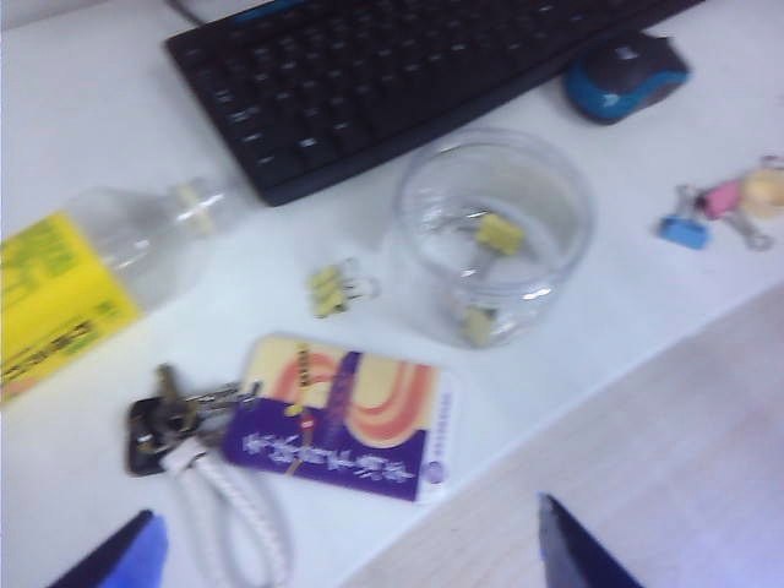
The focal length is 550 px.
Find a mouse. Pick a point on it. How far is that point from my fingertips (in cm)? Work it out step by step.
Where the fingertips would meet: pixel (348, 518), depth ≈ 9.5 cm
Mouse: pixel (632, 70), depth ≈ 36.6 cm
Forward = object depth − fingertip depth = 36.6 − 9.5 = 27.1 cm
Right of the fingertips ≈ 16.0 cm
Down from the fingertips ≈ -18.5 cm
Distance = √(forward² + right² + down²) = √(27.1² + 16.0² + (-18.5)²) = 36.5 cm
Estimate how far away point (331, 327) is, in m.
0.309
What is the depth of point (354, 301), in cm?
31.7
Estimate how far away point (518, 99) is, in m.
0.398
